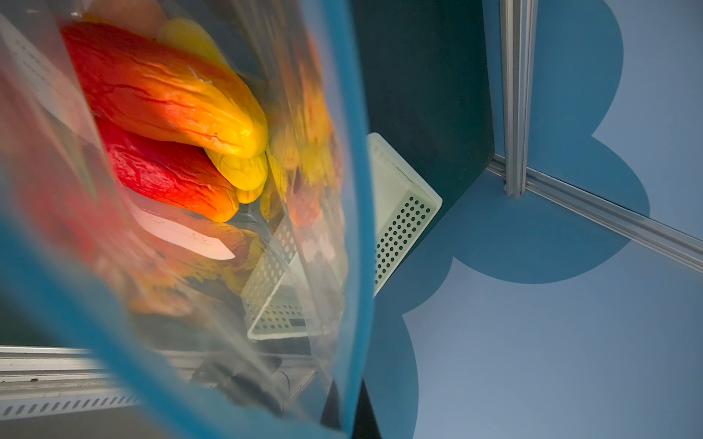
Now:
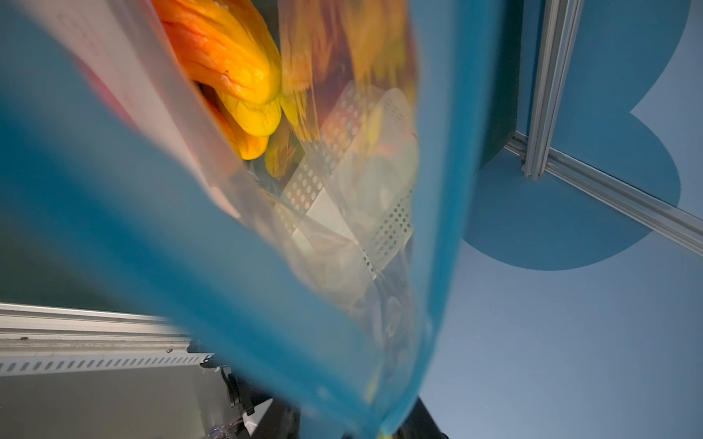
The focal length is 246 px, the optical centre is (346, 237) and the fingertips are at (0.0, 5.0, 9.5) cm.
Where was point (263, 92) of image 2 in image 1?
[251, 146]
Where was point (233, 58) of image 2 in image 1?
[220, 121]
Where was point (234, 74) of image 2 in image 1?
[222, 135]
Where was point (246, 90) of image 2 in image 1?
[235, 147]
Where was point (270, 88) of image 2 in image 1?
[257, 142]
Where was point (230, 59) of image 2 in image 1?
[217, 123]
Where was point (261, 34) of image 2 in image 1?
[245, 99]
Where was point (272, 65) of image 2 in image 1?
[255, 123]
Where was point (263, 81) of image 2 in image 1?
[249, 137]
